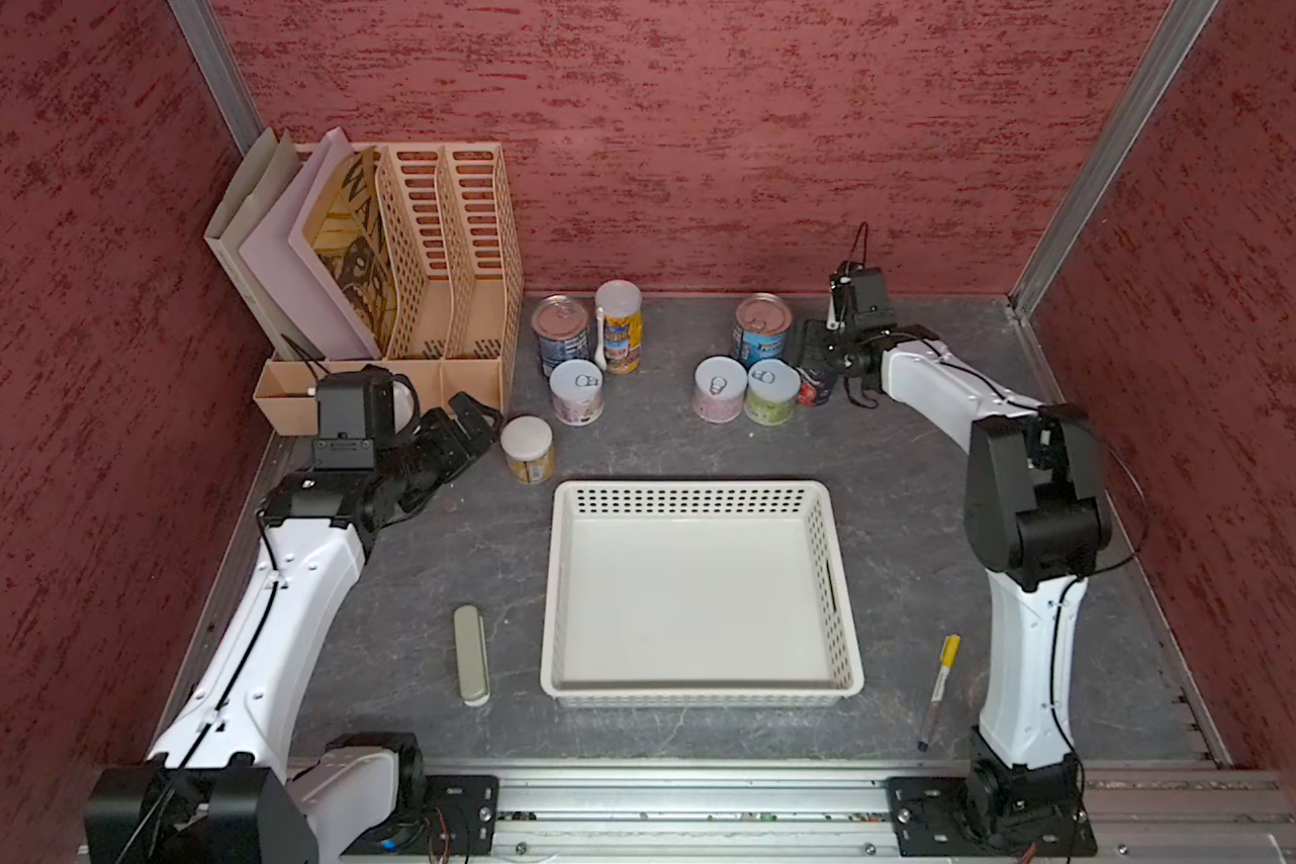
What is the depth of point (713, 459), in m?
1.03
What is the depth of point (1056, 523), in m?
0.58
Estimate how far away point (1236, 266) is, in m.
0.84
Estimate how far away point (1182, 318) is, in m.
0.92
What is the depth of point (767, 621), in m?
0.88
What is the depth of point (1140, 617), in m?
0.93
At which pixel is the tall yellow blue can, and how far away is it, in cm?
(619, 309), 103.1 cm
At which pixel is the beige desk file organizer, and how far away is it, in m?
(455, 207), 1.119 m
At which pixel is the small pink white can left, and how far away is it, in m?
(576, 385), 1.042 m
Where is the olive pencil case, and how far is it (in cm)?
(470, 638), 84.0 cm
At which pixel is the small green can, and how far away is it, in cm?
(772, 384), 104.5 cm
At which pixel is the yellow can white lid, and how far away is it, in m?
(527, 442), 0.964 m
